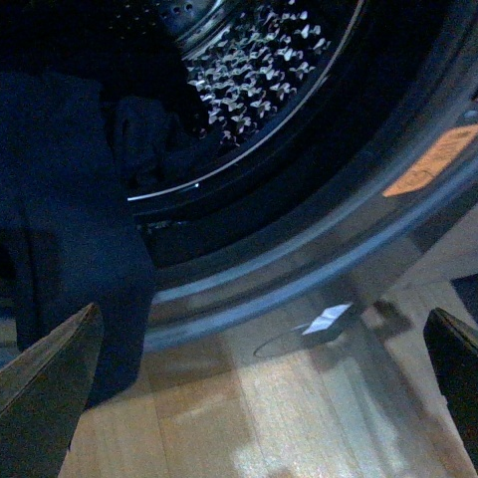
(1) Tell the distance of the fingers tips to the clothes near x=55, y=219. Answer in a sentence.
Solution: The gap between the jaw tips and the clothes near x=55, y=219 is about 20.8 cm.
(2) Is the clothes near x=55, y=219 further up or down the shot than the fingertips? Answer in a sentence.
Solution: In the shot, the clothes near x=55, y=219 appears further up.
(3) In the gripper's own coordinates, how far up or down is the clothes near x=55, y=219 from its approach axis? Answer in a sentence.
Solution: The up/down offset of the clothes near x=55, y=219 from the tool axis, in the tool frame, is 5.1 cm down.
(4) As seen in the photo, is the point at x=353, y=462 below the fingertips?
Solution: Yes.
